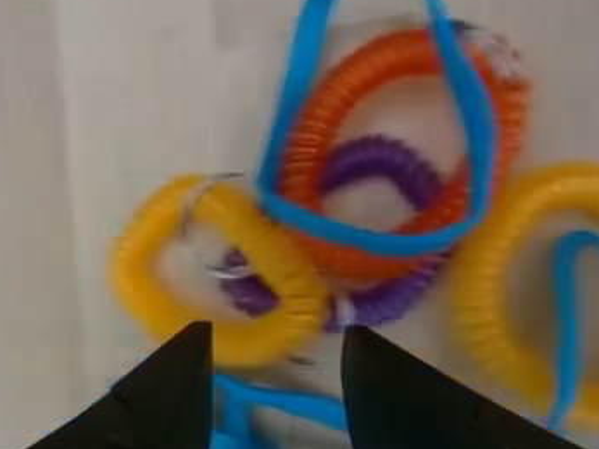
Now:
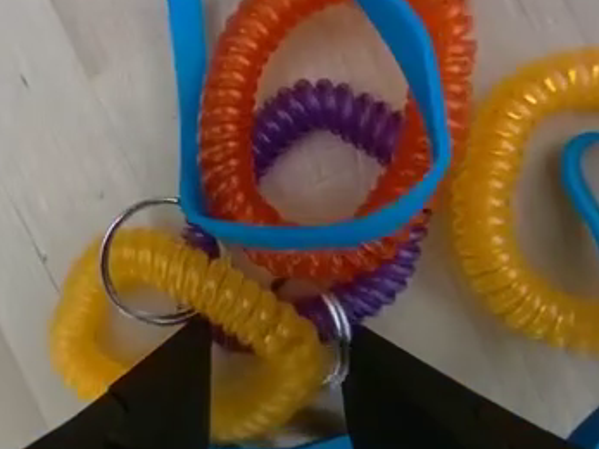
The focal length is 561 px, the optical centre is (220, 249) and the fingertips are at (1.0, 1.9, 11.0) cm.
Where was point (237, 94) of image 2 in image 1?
[330, 114]
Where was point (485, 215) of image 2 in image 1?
[486, 264]
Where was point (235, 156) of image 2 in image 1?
[312, 160]
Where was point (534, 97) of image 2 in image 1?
[559, 189]
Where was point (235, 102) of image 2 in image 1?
[326, 120]
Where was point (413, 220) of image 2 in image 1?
[432, 255]
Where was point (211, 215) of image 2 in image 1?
[280, 194]
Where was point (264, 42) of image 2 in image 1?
[366, 83]
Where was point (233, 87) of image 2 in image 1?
[329, 108]
